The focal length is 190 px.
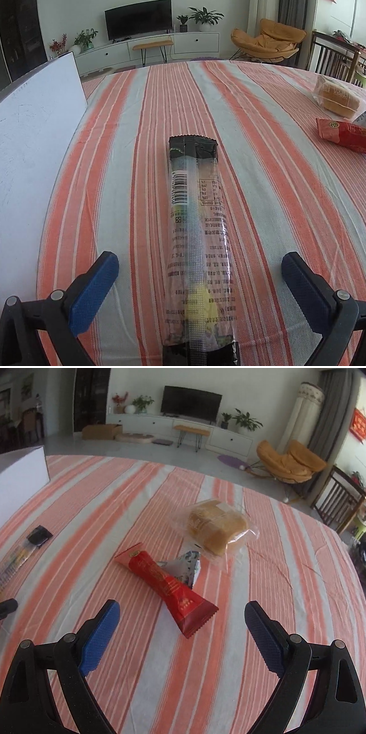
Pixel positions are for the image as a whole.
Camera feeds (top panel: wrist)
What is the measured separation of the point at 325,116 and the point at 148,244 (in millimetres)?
293

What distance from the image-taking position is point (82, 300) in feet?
0.204

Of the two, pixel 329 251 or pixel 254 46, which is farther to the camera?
pixel 254 46

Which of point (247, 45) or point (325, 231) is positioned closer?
point (325, 231)

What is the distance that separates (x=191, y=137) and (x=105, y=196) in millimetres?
86

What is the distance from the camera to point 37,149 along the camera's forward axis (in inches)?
5.31

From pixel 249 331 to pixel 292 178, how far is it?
0.409ft

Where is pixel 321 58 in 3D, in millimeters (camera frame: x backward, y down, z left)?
(-1391, -1450, -1488)

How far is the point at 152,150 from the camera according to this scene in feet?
0.582

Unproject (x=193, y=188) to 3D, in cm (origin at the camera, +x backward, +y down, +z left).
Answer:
(-12.1, 0.4, -0.7)

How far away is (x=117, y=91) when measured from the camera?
29.3cm

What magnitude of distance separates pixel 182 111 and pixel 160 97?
0.178 ft

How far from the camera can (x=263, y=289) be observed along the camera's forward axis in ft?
0.303

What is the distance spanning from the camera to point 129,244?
118 millimetres

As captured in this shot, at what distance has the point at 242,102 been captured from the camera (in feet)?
0.766

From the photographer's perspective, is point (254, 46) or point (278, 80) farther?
point (254, 46)

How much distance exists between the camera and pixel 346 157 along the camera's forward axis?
0.528 ft
